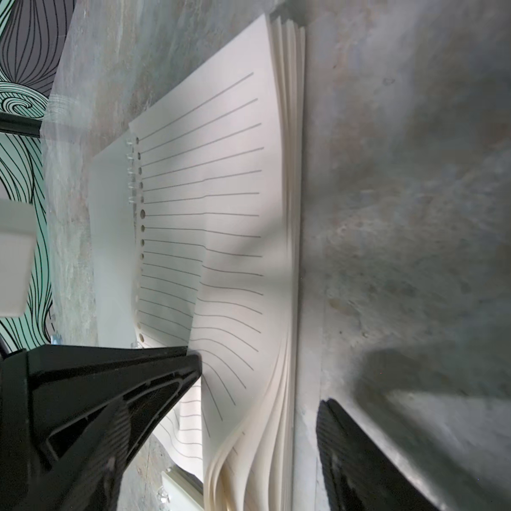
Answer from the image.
Distance from the jaw tips to the lined notebook along the approach axis?
Options: 94 mm | 442 mm | 157 mm | 264 mm
94 mm
pointing at the lined notebook: required horizontal and vertical move
Options: left 2 mm, up 65 mm | left 2 mm, down 65 mm
left 2 mm, up 65 mm
